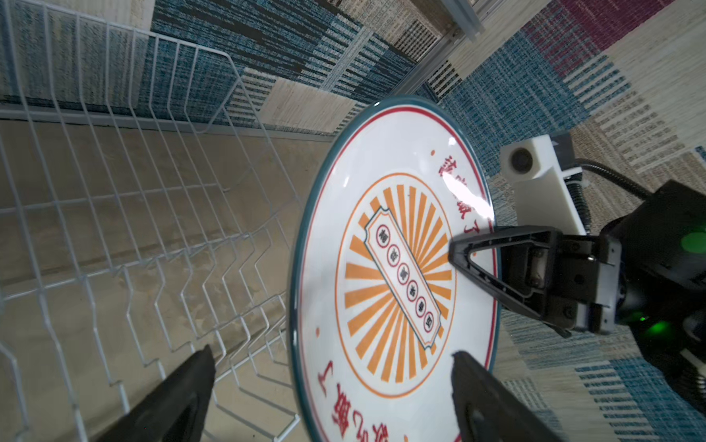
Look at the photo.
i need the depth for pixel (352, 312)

13.1 cm.

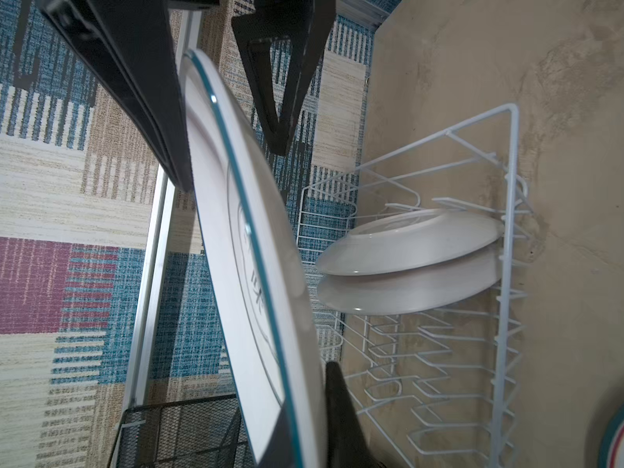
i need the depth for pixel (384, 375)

43.3 cm.

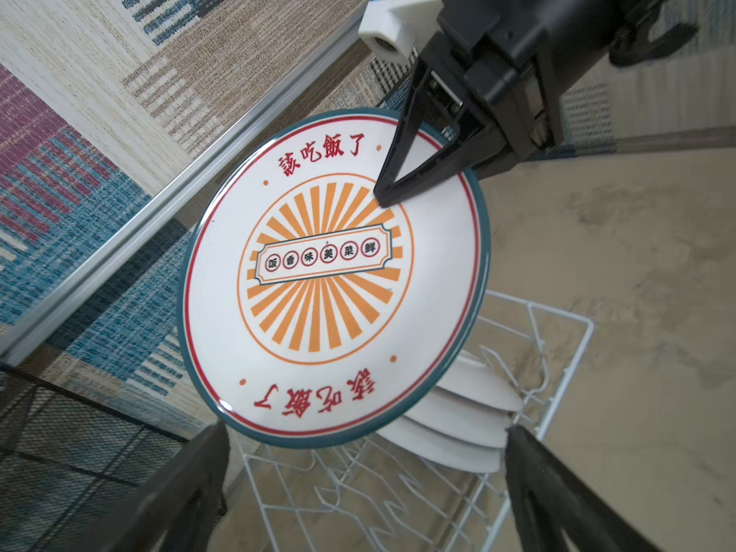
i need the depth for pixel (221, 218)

22.0 cm.

